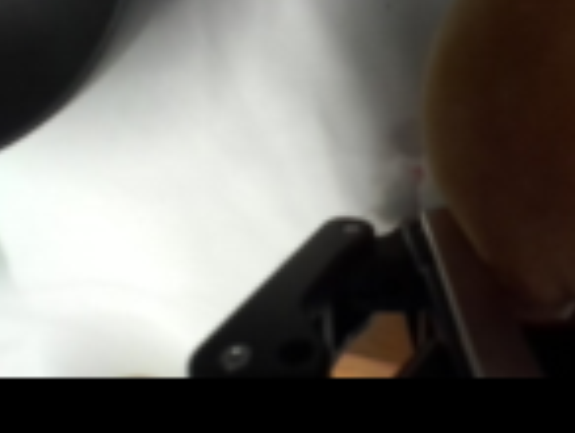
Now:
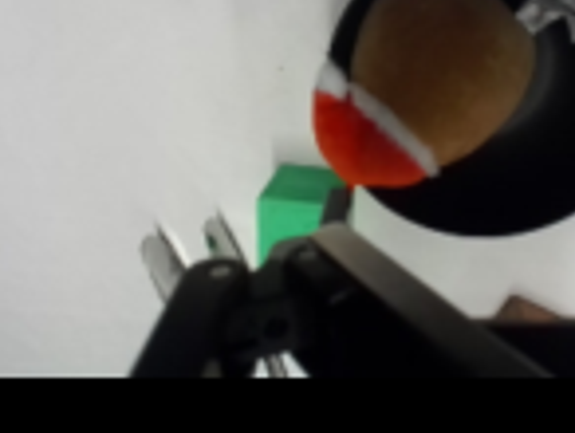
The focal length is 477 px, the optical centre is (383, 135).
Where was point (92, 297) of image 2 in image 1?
out of view
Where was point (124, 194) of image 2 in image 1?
out of view
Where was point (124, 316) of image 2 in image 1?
out of view
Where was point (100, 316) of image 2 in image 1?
out of view
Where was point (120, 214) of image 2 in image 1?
out of view
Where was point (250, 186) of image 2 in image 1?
out of view
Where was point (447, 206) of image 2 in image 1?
out of view
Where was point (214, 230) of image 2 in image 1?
out of view
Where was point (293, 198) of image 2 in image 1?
out of view
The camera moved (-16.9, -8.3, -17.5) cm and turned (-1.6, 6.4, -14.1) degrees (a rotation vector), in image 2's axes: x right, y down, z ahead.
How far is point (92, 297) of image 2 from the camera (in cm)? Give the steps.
Same point in image 1: out of view, so can't triangulate
Estimated depth ≈ 39.8 cm
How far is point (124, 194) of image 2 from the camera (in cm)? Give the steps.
Same point in image 1: out of view, so can't triangulate
Estimated depth ≈ 36.1 cm
